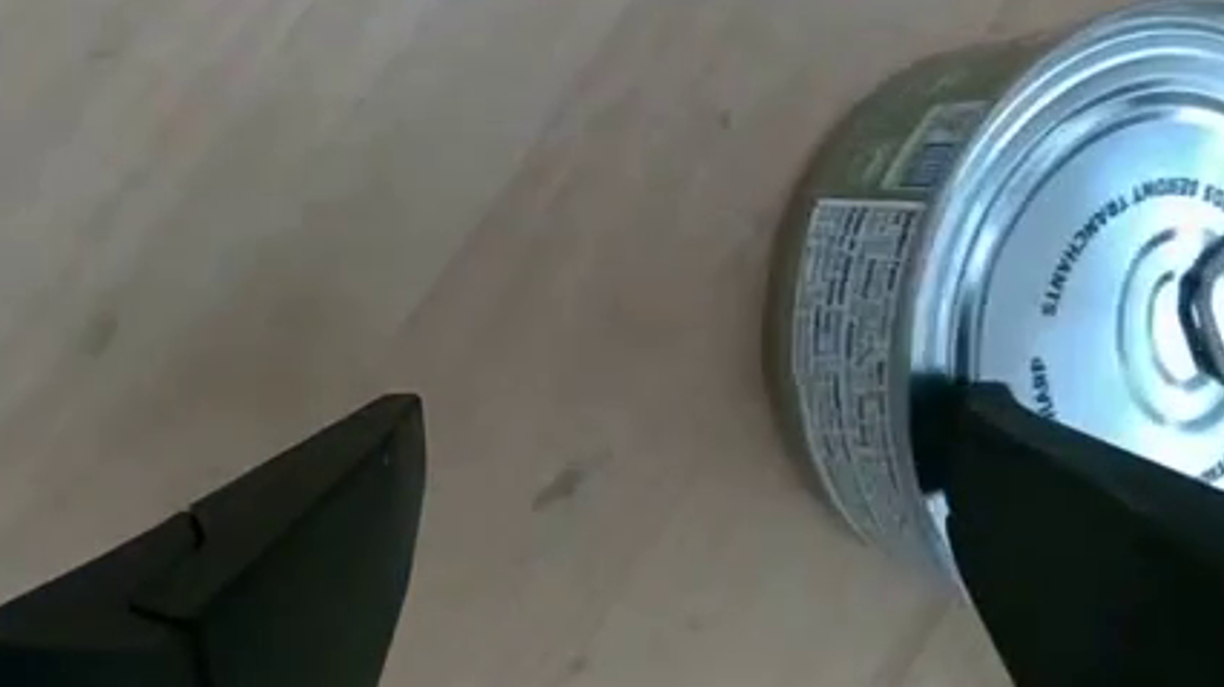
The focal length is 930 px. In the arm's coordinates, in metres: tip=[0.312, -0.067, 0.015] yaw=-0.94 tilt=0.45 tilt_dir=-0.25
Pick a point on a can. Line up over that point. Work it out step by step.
Can: pixel (1104, 228)
Going straight down, the gripper lands at: (613, 389)
Gap right in the image ≈ 0.049 m
Gap up in the image ≈ 0.021 m
Image right, in the arm's axes = (cos(yaw), sin(yaw)) = (cos(-0.94), sin(-0.94)) = (0.590, -0.808)
Image up, in the arm's axes = (-sin(yaw), cos(yaw)) = (0.808, 0.590)
Move = gap right * image right + gap up * image up = 0.049 * (0.590, -0.808) + 0.021 * (0.808, 0.590) = (0.046, -0.027) m
Goal = tip + move = (0.312, -0.067) + (0.046, -0.027) = (0.358, -0.094) m
Length of the move = sqrt(0.046^2 + (-0.027)^2) = 0.053 m
Lined up before the move (within 0.02 m)? 0.053 >= 0.02, so no
